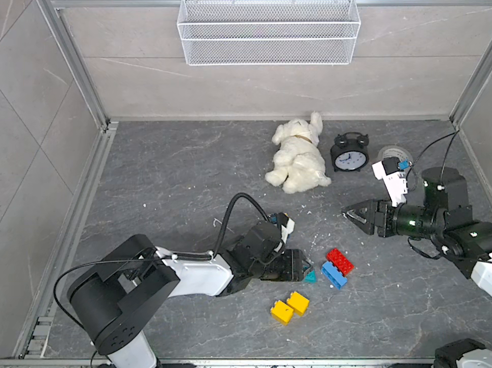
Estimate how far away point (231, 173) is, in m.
1.092
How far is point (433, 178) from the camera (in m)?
0.609
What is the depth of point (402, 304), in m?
0.857
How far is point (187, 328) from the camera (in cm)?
82.6
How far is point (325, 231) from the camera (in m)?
0.974
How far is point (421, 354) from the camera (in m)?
0.793
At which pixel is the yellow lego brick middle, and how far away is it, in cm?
(300, 304), 83.1 cm
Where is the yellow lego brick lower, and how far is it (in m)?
(283, 312), 0.818 m
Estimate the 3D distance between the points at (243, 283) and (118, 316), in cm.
28.3
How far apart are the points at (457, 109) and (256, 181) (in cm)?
72.1
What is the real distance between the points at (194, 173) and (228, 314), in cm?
41.6
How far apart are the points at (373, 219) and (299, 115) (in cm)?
63.8
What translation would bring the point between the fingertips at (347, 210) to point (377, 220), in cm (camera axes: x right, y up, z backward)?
3.7, -0.5, 7.9
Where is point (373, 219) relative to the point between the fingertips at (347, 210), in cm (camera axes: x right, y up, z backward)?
2.8, -0.3, 8.8
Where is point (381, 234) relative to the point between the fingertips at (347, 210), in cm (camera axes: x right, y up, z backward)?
3.8, -2.7, 9.9
